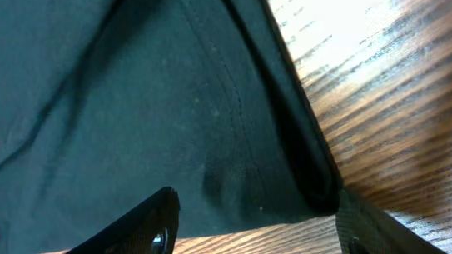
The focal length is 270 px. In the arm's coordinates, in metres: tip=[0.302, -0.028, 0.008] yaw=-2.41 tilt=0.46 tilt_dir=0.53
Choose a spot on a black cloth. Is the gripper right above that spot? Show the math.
Black cloth: pixel (148, 97)
Going straight down, the gripper lands at: (271, 181)
Gap right in the image ≈ -0.065 m
Gap up in the image ≈ 0.023 m
Image right, in the arm's axes = (cos(yaw), sin(yaw)) = (cos(-2.41), sin(-2.41)) = (-0.744, -0.668)
Image up, in the arm's axes = (-sin(yaw), cos(yaw)) = (0.668, -0.744)
Move = gap right · image right + gap up · image up = -0.065 · (-0.744, -0.668) + 0.023 · (0.668, -0.744) = (0.064, 0.026) m
Target = tip + move = (0.302, -0.028) + (0.064, 0.026) = (0.366, -0.002) m
Distance to move = √(0.064² + 0.026²) = 0.069 m
Lined up (within 0.02 m)? 0.069 ≥ 0.02, so no
